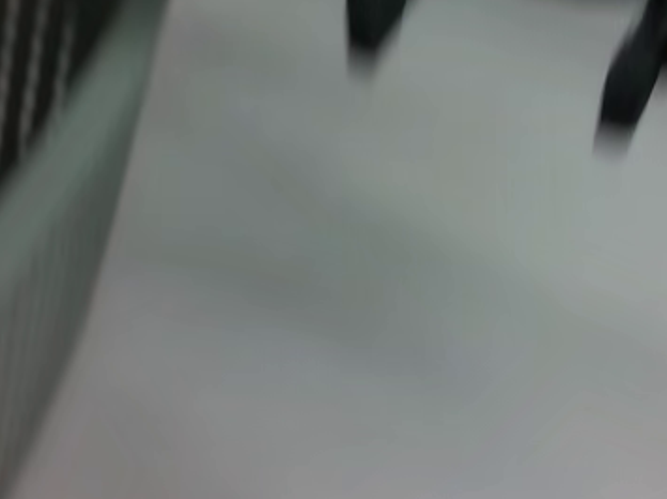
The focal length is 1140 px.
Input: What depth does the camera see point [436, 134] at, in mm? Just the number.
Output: 547
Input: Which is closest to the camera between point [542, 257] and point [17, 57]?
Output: point [17, 57]
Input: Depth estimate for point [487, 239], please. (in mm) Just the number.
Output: 505
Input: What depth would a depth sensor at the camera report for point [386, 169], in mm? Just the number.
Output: 518
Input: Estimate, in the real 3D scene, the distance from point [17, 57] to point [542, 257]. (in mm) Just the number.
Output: 246
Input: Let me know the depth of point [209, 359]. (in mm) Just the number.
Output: 415
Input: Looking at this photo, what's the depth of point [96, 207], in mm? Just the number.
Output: 312
